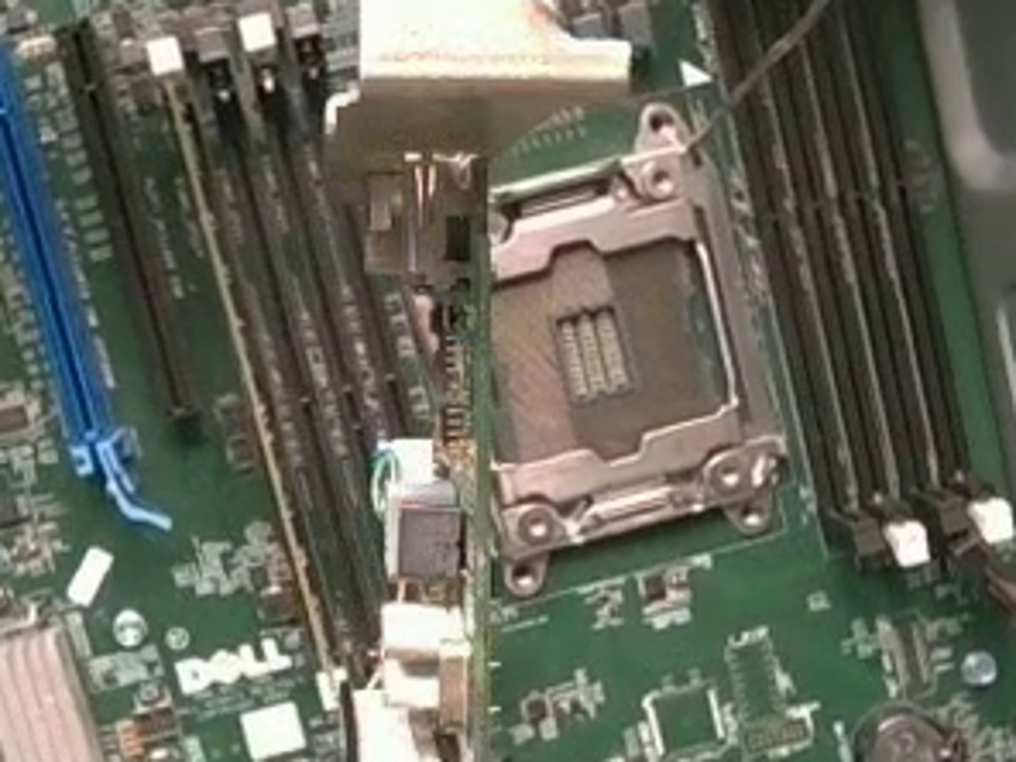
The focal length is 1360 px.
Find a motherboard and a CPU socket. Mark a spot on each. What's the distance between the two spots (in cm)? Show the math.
Motherboard: pixel (18, 410), depth ≈ 31.0 cm
CPU socket: pixel (636, 423), depth ≈ 31.5 cm
Gap in the image plane ≈ 14.3 cm
Depth gap = 31.5 - 31.0 = 0.5 cm
Distance = √(gap in the image plane² + depth gap²) = √(14.3² + 0.5²) = 14.3 cm
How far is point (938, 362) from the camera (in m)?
0.316
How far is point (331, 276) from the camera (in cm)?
30.9
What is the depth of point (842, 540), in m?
0.317
